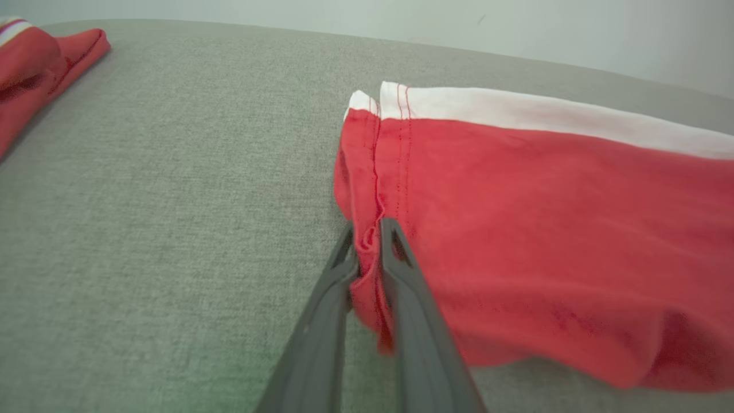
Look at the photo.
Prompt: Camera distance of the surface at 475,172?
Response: The surface at 475,172 lies at roughly 6.3 in from the camera.

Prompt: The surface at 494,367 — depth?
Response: From where the picture was taken, the surface at 494,367 is about 4.3 in away.

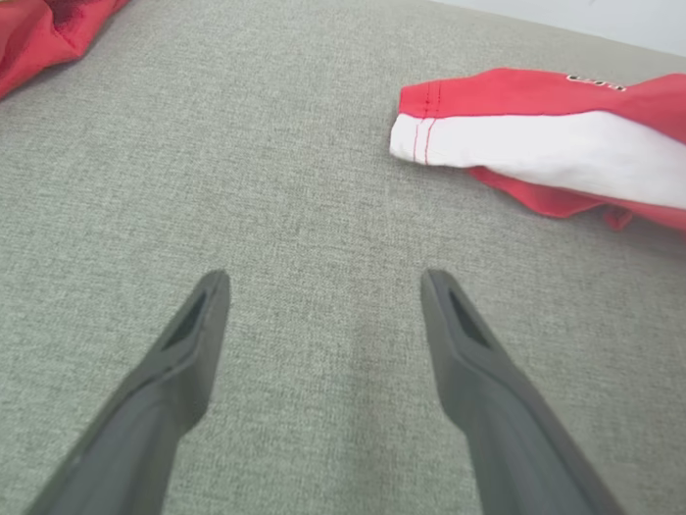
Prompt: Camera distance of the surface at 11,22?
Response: The surface at 11,22 lies at roughly 7.8 in from the camera.

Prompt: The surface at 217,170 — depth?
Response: From where the picture was taken, the surface at 217,170 is about 7.7 in away.

